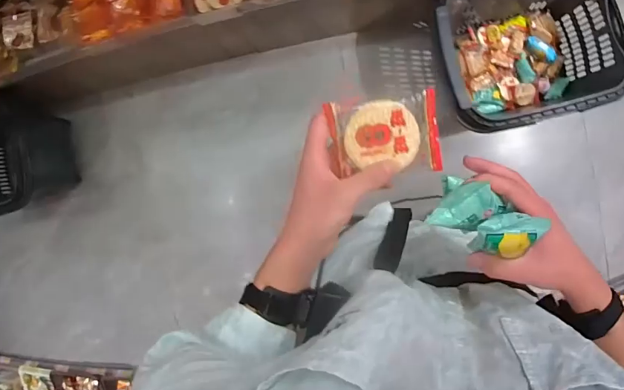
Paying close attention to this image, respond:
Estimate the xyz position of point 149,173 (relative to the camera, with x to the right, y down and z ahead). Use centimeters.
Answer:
(-60.7, -6.2, 164.0)

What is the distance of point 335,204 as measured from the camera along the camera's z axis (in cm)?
43.4

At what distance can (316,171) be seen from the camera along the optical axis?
1.458 feet

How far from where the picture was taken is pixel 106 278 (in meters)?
1.741

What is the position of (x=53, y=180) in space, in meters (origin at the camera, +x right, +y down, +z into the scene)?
(-1.054, -0.009, 1.650)

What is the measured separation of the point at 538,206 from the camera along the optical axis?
41.2 cm

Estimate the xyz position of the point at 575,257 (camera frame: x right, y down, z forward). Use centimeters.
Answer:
(25.6, 7.2, 39.8)

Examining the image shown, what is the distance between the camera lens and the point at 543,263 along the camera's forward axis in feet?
1.307

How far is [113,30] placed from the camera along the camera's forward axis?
2.992 feet

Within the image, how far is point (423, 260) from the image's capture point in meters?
0.564

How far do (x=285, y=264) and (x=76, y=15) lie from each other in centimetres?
80.4

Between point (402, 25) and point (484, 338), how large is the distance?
1.291 meters

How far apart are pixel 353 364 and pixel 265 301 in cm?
15.1

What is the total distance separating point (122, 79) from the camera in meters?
1.536

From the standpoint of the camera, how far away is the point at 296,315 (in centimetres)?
46.2
